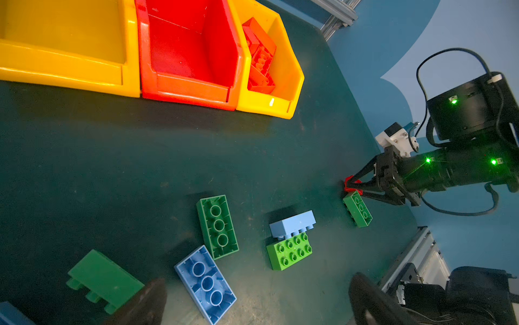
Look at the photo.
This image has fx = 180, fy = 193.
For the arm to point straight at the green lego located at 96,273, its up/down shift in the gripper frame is 3.3 cm down.
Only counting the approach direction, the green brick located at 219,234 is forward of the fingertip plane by 9.9 cm.
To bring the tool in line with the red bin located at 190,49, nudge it left.
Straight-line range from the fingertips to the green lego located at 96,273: 12.7 cm.
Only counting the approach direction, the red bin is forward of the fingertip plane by 29.3 cm.
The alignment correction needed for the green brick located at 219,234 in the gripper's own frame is 4.0 cm to the left and 6.0 cm down.
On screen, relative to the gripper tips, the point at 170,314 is lower.
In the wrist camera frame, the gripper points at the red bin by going up.
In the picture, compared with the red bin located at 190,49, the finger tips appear lower.
